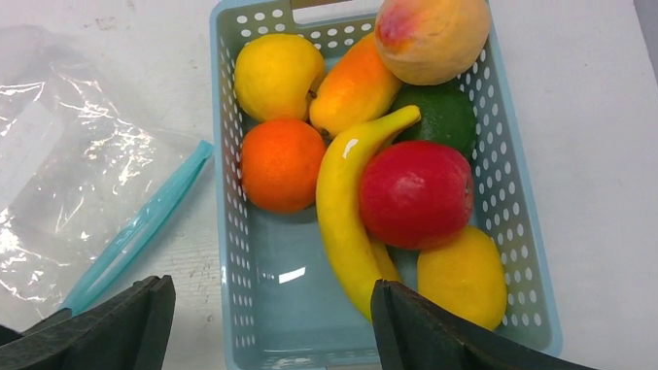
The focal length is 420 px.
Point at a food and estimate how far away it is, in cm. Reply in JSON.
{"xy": [417, 182], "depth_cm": 26.5}
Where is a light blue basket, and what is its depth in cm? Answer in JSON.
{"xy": [300, 342], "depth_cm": 35.2}
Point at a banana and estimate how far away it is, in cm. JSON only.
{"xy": [360, 261], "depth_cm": 29.3}
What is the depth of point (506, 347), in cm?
8.5
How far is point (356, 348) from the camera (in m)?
0.343
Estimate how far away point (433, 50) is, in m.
0.276
